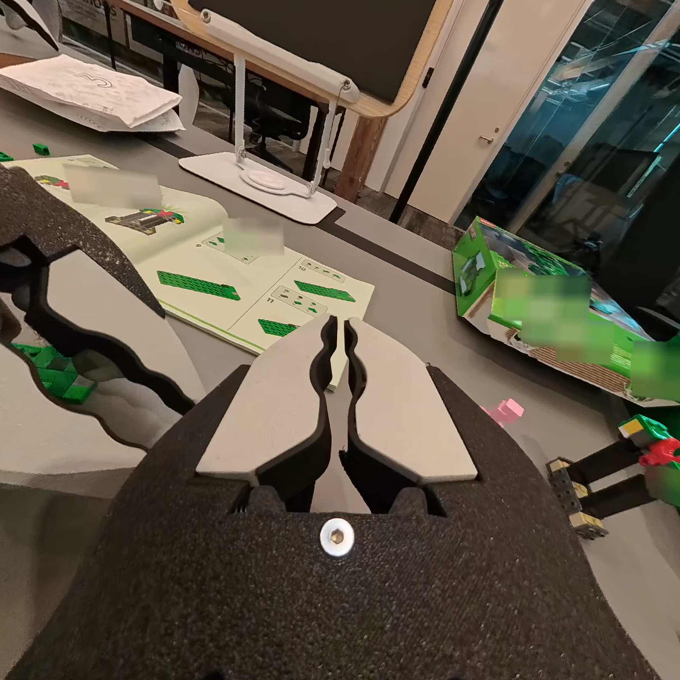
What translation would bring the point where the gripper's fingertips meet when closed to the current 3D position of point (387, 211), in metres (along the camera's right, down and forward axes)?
(0.510, -1.362, 2.913)

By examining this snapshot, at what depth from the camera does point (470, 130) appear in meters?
3.014

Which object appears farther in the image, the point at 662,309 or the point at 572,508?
the point at 662,309

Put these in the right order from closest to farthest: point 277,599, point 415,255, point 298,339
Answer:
point 277,599 → point 298,339 → point 415,255

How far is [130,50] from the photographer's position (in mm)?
3662

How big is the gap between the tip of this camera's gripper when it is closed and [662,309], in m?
2.560

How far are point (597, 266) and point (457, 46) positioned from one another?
2.445m

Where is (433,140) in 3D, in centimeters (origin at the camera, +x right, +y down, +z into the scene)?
(42.1, -90.0, 128.7)

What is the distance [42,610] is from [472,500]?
0.517 feet

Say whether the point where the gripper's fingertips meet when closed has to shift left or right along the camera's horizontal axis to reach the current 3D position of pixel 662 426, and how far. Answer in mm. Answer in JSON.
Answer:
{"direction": "right", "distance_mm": 212}

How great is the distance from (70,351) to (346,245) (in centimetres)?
35.8

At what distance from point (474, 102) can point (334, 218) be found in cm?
352.3

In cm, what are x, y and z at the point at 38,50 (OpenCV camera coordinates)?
(-51.6, -49.5, 48.8)

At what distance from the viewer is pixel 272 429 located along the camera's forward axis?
7.3 centimetres

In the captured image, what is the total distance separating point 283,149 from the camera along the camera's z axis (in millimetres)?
3446

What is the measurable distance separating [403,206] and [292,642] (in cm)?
165.0

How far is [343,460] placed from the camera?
0.183 meters

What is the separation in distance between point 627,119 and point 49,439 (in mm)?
4638

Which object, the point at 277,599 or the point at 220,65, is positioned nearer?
the point at 277,599

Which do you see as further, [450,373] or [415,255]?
[415,255]

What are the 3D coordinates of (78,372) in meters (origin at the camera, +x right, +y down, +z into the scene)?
(-0.134, 0.016, 0.147)

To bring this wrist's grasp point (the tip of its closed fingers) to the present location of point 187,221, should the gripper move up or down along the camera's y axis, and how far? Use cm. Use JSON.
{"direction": "up", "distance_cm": 11.3}

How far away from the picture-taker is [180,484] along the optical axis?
61 millimetres

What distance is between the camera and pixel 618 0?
2397mm

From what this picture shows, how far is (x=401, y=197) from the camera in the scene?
145.6 cm

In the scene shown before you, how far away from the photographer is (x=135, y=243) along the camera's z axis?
24.6cm

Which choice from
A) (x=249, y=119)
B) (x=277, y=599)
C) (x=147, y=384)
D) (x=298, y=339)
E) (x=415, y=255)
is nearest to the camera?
(x=277, y=599)
